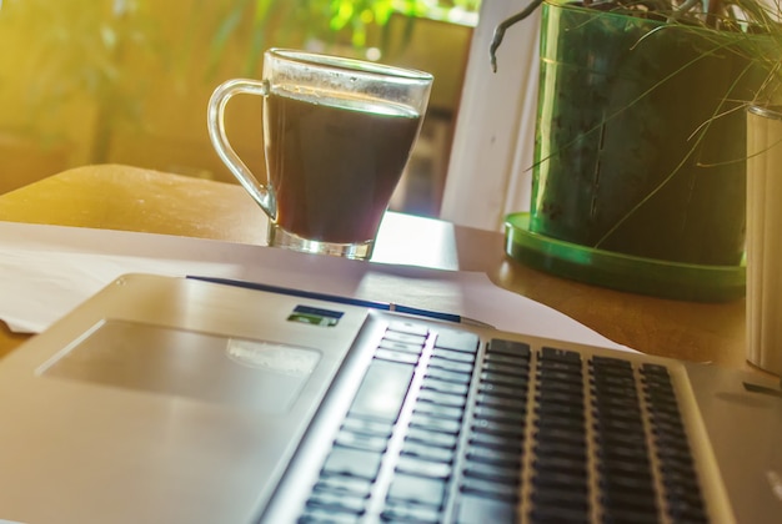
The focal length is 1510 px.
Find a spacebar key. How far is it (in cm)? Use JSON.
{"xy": [382, 391], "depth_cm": 52.6}
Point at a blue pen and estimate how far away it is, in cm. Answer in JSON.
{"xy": [340, 300], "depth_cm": 65.4}
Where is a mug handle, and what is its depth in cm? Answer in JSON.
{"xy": [225, 145], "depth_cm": 79.8}
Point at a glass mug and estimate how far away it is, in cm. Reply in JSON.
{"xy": [325, 146], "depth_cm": 74.5}
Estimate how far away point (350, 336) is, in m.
0.57
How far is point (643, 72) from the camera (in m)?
0.77
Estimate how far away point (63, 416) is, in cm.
48.0
